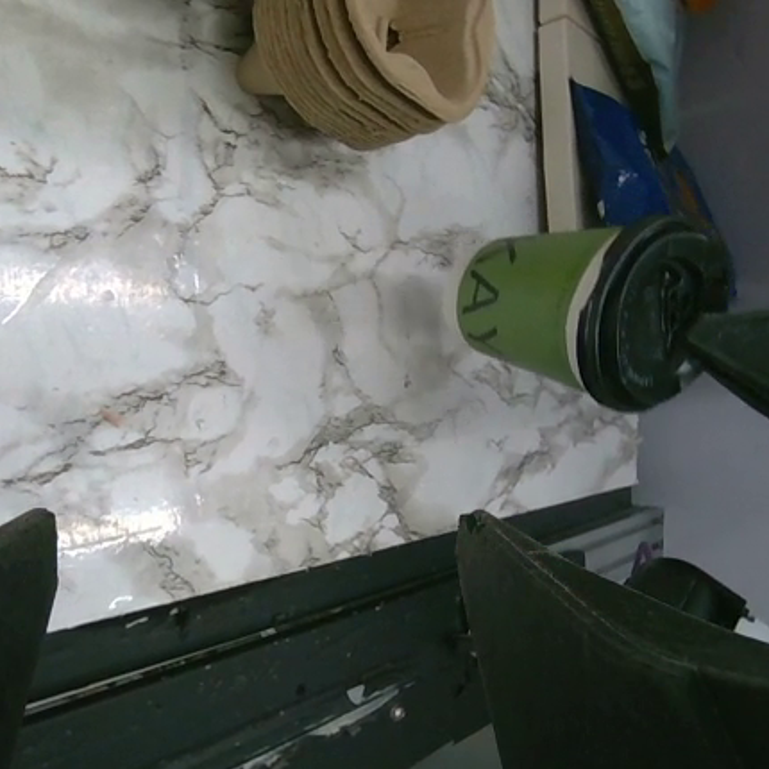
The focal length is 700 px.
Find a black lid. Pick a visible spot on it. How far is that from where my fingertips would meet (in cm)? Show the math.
Where the fingertips would meet: at (257, 526), depth ≈ 14.9 cm
Black lid: at (666, 272), depth ≈ 30.5 cm
Forward = object depth - fingertip depth = 30.5 - 14.9 = 15.6 cm
Right of the fingertips ≈ 17.3 cm
Down from the fingertips ≈ -9.1 cm
Total distance = √(forward² + right² + down²) = √(15.6² + 17.3² + (-9.1)²) = 25.0 cm
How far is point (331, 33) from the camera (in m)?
0.286
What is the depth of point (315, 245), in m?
0.402
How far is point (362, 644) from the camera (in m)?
0.448
